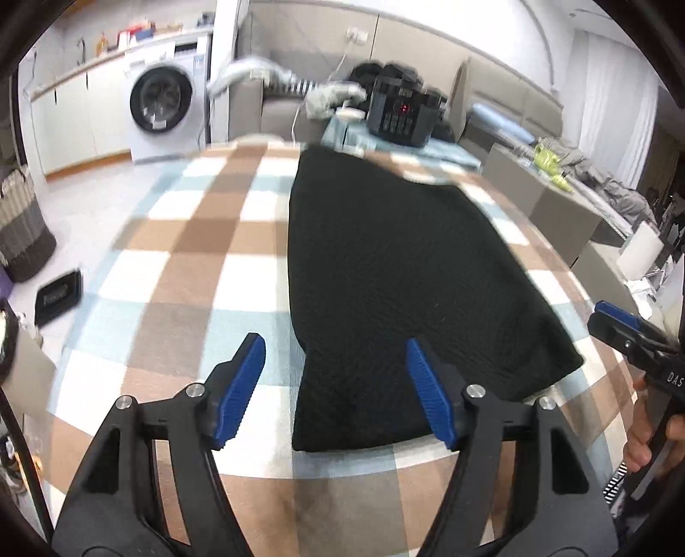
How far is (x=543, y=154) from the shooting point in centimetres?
95.4

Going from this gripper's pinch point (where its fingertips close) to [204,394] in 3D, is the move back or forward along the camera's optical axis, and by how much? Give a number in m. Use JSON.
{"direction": "back", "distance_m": 0.056}

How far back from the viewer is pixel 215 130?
170.6 cm

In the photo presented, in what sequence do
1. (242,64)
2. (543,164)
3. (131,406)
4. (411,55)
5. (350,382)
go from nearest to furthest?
(131,406), (350,382), (543,164), (242,64), (411,55)

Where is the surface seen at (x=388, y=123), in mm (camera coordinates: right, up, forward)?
(238, 668, 1051)

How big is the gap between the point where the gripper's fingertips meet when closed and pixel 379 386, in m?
0.08

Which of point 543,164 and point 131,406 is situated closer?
point 131,406

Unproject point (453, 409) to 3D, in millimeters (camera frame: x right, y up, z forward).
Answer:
(40, -47, 74)

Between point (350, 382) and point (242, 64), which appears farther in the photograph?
point (242, 64)

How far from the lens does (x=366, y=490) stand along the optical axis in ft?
0.46

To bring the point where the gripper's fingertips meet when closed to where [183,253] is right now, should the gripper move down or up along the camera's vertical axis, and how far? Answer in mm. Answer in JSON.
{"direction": "up", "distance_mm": 56}

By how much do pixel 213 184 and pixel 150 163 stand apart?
2061 millimetres

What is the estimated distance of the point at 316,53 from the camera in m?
1.98

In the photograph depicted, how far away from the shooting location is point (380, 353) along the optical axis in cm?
20.0

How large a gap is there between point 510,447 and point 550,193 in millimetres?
900

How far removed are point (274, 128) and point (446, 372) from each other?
1.89 metres

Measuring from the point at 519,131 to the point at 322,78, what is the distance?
8.010 ft

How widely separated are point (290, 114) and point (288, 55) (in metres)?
1.11

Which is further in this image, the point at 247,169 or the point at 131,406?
the point at 247,169

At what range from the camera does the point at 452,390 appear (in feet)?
0.27

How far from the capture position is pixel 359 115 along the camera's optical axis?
4.460 ft

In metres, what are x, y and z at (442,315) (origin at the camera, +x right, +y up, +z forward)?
(0.103, -0.043, 0.238)

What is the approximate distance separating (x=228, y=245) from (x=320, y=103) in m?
1.64

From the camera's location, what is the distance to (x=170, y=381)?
0.562 ft

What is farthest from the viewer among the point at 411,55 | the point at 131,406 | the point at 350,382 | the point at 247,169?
the point at 411,55

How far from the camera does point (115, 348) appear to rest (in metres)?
0.17

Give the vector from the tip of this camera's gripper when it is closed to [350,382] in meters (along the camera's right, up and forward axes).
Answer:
(0.011, -0.046, 0.048)
